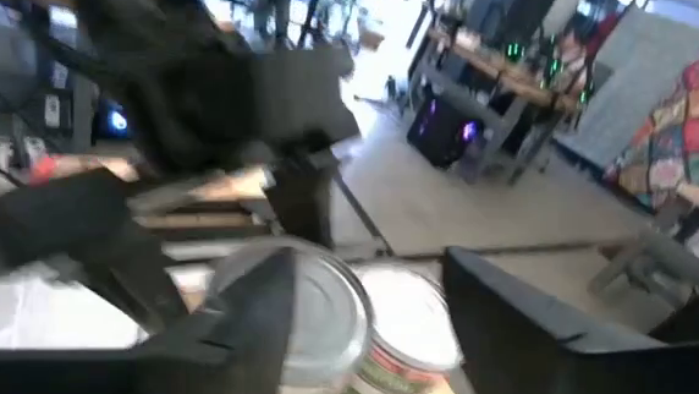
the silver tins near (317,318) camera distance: 7.7 in.
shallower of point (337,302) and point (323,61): Point (323,61).
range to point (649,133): 135.2 in.
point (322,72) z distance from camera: 6.2 in.
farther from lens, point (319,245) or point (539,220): Point (539,220).
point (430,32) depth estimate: 131.6 in.
